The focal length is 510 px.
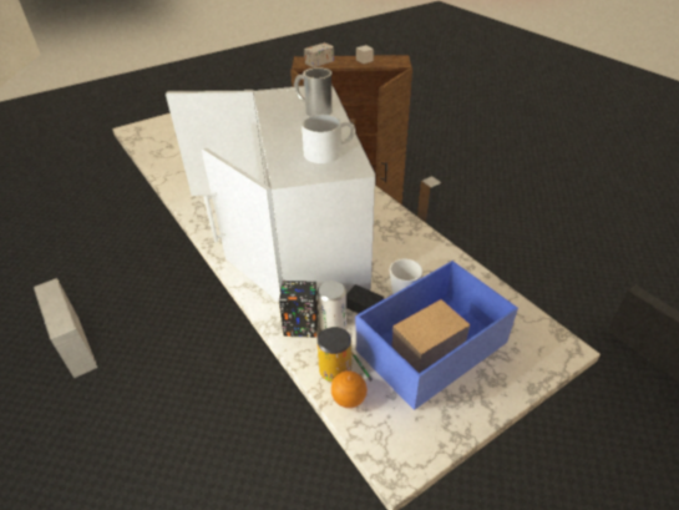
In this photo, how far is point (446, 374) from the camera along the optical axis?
3.508ft

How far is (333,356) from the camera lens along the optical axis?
1.054 m

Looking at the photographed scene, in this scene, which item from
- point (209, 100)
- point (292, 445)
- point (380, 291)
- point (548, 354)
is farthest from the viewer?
point (292, 445)

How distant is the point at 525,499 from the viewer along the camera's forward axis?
1802 millimetres

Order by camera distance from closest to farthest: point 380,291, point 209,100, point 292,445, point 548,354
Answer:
point 548,354 < point 380,291 < point 209,100 < point 292,445

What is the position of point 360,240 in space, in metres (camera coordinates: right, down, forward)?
(0.051, -0.036, 1.214)

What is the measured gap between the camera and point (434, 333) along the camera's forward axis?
1097mm

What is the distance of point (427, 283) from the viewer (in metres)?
1.219

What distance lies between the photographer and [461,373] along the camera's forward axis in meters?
1.120

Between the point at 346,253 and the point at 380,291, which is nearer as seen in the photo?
the point at 346,253

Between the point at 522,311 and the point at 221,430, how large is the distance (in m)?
1.326

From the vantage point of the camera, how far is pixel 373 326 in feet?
3.829

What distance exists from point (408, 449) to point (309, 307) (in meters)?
0.366

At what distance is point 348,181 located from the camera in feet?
3.607

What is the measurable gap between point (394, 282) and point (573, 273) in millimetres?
1793

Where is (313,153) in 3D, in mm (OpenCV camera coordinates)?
(-58, -226, 1142)

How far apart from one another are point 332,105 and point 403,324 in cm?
60.5

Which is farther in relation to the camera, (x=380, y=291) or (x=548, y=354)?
(x=380, y=291)

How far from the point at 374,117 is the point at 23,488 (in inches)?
91.89

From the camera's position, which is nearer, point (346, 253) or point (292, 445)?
point (346, 253)

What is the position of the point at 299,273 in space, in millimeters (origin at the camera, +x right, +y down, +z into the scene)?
(-97, 46, 1245)

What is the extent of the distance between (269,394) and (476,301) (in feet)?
3.999

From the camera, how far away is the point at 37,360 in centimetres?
230.6
